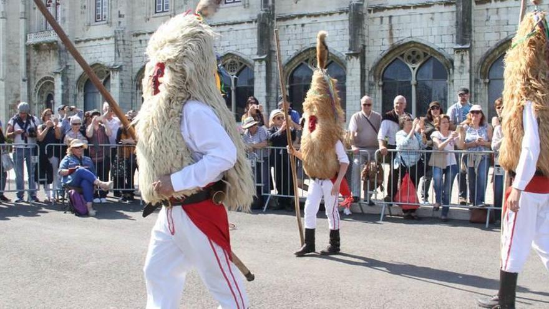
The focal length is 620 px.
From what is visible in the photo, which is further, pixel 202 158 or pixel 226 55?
pixel 226 55

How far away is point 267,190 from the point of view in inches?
436

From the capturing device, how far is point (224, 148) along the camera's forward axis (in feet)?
11.2

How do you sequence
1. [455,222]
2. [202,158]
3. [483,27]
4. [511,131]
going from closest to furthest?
[202,158], [511,131], [455,222], [483,27]

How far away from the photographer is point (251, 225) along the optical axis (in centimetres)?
913

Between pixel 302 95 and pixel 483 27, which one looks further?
pixel 302 95

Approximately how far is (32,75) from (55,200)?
76.3 ft

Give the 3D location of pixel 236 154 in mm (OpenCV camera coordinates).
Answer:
(-217, 0, 3492)

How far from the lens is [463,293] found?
5504 mm

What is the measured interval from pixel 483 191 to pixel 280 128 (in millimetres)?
3629

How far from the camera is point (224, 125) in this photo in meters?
3.67

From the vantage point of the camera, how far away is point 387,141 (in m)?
10.3

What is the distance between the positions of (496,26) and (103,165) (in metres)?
14.1

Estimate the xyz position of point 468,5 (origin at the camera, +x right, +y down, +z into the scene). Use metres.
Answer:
(6.32, -4.83, 20.11)

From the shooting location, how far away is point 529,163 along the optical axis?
170 inches

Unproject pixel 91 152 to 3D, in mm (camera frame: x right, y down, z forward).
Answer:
(-3530, -36, 11922)

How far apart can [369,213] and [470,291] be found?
186 inches

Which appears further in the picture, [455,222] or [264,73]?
[264,73]

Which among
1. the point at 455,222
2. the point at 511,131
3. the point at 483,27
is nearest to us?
the point at 511,131

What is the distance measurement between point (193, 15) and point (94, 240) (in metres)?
4.90

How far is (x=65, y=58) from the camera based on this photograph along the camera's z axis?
30344mm

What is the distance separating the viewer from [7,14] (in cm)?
3359

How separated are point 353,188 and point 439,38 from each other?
1248 cm
